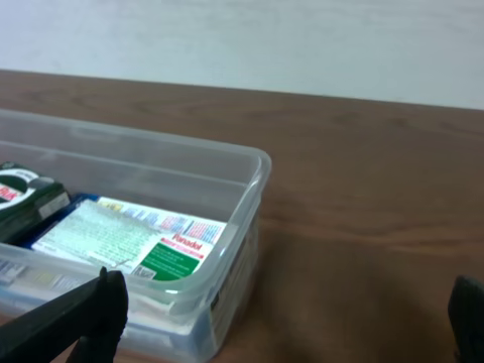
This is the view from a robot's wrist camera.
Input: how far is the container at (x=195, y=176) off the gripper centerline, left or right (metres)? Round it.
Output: 0.08 to the left
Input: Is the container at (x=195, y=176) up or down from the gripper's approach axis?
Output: down
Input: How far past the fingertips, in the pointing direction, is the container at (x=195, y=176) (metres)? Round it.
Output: 0.17
